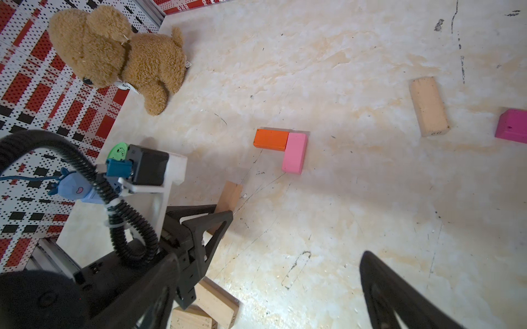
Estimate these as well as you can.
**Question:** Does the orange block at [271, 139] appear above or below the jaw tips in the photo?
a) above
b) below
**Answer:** a) above

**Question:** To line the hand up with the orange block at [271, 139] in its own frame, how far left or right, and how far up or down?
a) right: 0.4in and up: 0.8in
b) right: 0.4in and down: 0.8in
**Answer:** b) right: 0.4in and down: 0.8in

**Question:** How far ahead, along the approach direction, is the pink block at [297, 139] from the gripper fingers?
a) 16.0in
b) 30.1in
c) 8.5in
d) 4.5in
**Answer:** c) 8.5in

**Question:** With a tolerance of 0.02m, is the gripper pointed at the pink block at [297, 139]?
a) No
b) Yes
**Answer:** a) No

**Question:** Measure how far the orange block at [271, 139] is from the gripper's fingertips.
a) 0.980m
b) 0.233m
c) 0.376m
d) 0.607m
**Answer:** b) 0.233m

